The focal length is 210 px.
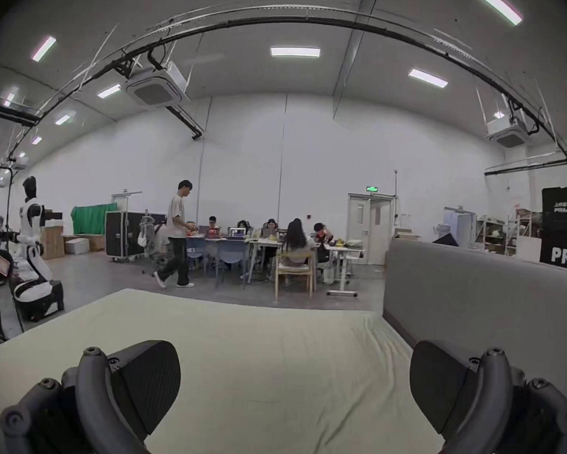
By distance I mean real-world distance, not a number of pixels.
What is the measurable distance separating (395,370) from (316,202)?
562.1cm

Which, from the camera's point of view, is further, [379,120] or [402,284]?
[379,120]

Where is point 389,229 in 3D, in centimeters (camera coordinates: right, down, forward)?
(337.1, 1.4, 607.0)

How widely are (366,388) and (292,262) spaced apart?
2597 mm

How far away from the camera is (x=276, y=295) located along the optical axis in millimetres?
2969

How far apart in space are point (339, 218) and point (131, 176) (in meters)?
7.589

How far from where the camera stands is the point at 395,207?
5.955 meters

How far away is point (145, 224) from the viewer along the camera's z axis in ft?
11.259

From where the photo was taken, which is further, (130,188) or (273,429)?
(130,188)

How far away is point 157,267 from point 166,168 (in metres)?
3.954

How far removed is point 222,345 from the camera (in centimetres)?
81.7

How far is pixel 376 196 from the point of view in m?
5.996

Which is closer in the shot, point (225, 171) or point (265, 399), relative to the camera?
point (265, 399)

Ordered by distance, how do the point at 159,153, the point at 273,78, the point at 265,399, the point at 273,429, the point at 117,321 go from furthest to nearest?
1. the point at 159,153
2. the point at 273,78
3. the point at 117,321
4. the point at 265,399
5. the point at 273,429

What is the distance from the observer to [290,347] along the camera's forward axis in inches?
33.02

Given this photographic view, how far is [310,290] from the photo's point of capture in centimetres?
302.4

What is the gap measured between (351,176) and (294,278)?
3.729 meters

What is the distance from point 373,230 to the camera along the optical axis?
614.0 centimetres

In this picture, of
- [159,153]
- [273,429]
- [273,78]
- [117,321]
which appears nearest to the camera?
[273,429]

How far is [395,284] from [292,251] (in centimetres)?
188.1

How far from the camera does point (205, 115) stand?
20.477ft

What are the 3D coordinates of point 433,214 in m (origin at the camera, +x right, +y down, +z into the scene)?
(5.091, -0.542, 5.877)

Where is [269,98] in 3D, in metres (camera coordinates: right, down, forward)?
(-0.509, -4.313, 6.153)
